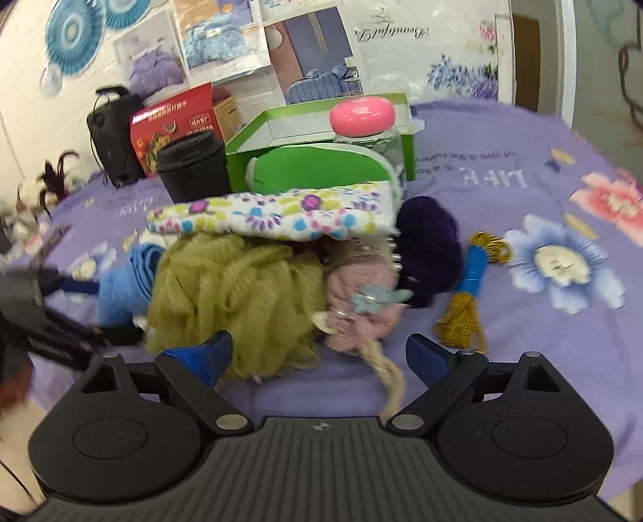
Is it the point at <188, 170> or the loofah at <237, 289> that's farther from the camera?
The point at <188, 170> is further away.
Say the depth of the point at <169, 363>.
8 centimetres, roughly.
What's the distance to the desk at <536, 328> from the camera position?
Looks like 17 centimetres.
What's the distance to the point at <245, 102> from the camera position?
That's 61 centimetres.
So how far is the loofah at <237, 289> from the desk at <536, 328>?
approx 20 centimetres
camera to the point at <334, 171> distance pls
27 centimetres from the camera.
